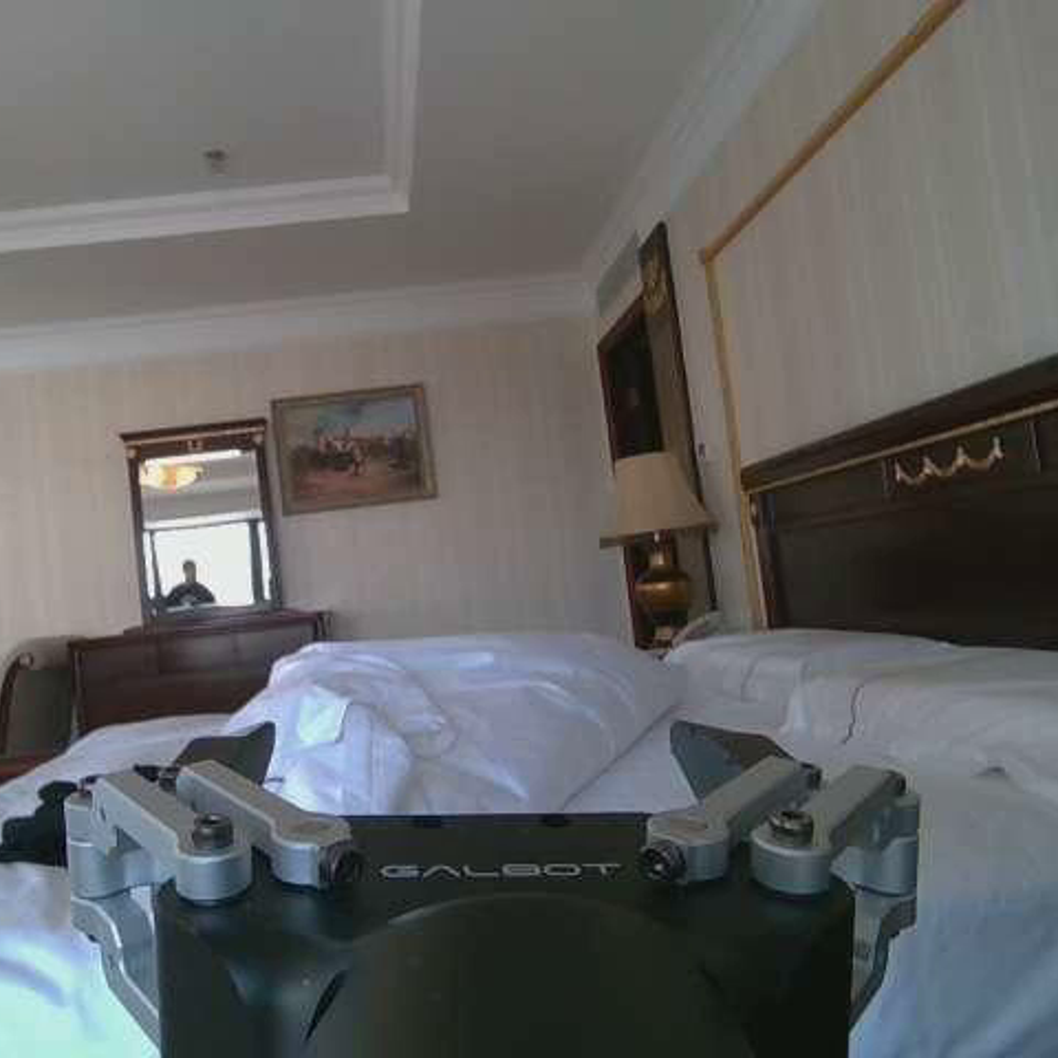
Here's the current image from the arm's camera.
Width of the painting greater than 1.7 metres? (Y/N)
N
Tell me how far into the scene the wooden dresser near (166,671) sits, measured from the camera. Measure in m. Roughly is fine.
Its depth is about 4.0 metres.
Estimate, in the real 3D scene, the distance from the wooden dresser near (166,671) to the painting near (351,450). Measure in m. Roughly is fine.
About 1.5 metres, straight-line.
